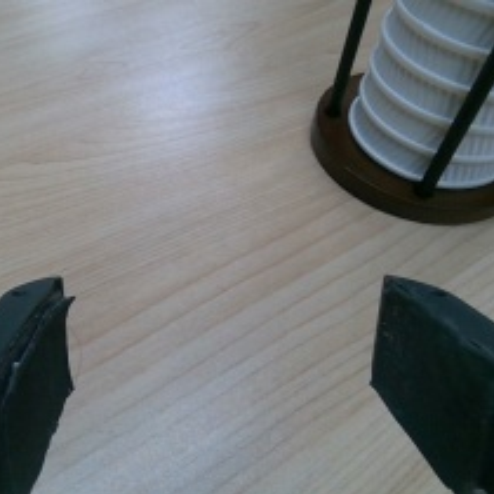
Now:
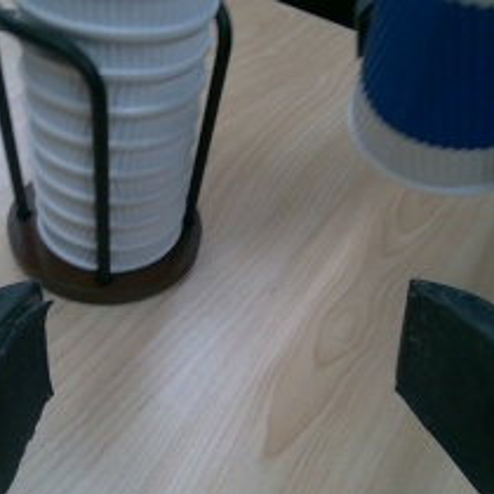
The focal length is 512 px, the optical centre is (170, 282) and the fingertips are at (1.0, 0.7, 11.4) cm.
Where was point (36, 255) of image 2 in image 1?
[346, 153]
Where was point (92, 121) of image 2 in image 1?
out of view
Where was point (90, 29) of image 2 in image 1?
out of view
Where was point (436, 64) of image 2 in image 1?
out of view
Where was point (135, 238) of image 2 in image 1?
[480, 149]
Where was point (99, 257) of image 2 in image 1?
[430, 165]
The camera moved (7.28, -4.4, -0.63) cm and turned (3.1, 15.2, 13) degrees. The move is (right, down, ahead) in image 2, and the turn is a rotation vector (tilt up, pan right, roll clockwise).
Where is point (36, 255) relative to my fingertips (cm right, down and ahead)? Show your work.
Same point in image 1: (346, 153)
Lens distortion: small
Corrected for the turn = (346, 153) rotated by (-3.1, -15.2, -13) degrees = (176, 168)
Disparity in x = 176 − 36 = 140 px
Pixels from centre = 176 − 170 = 6 px
Depth = (focal length × move right − pixels from centre × move ahead) ÷ disparity = (512 × 7.28 − 6 × (-0.63)) ÷ 140 = (3727.36 − (-3.78)) ÷ 140 = 3731.14 ÷ 140 = 26.7 cm
Right of the camera = (x − centre x) × depth ÷ focal length = (36 − 170) × 26.7 ÷ 512 = -7.0 cm
Down from the camera = (y − centre y) × depth ÷ focal length = (255 − 282) × 26.7 ÷ 512 = -1.4 cm
Offset = (right, down, depth) − fingertips = (-7.0, -1.4, 26.7) − (1.0, 0.7, 11.4) = (-8.0, -2.1, 15.3) cm
If I closed now, would that point be between the fingertips? no
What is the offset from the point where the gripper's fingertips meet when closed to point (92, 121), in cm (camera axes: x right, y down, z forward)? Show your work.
Same point in image 1: out of view, so can't triangulate
Depth by eye ≈ 18.7 cm
Right of the camera = (x − centre x) × depth ÷ focal length = (92 − 170) × 18.7 ÷ 512 = -2.8 cm
Down from the camera = (y − centre y) × depth ÷ focal length = (121 − 282) × 18.7 ÷ 512 = -5.9 cm
Offset = (right, down, depth) − fingertips = (-2.8, -5.9, 18.7) − (1.0, 0.7, 11.4) = (-3.8, -6.6, 7.3) cm
If I closed now, would that point be between the fingertips? no
